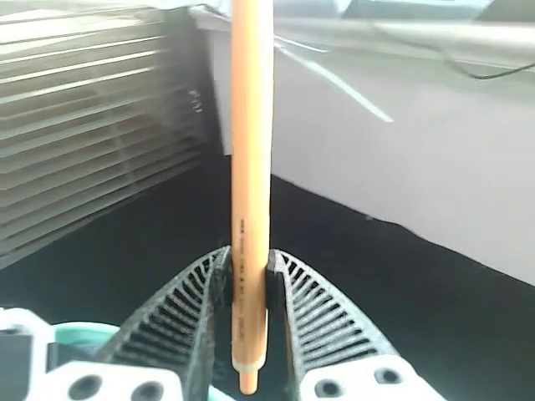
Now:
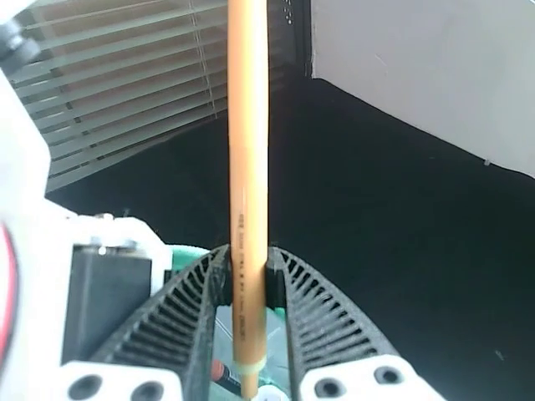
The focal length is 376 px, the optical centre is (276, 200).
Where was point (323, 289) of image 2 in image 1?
on the gripper
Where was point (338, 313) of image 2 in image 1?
on the gripper
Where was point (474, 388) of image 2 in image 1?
out of view
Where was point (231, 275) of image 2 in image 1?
moved
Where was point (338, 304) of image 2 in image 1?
on the gripper
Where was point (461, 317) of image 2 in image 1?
hidden
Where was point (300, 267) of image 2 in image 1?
on the gripper
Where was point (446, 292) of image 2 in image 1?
hidden
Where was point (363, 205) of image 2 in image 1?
hidden
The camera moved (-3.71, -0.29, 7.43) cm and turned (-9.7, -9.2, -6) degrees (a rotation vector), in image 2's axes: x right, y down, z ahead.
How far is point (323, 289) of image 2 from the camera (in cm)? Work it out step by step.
Match in image 1: it moves with the camera, so can't triangulate
Depth ≈ 11.0 cm
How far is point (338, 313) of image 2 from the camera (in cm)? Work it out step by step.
Match in image 1: it moves with the camera, so can't triangulate
Depth ≈ 9.9 cm
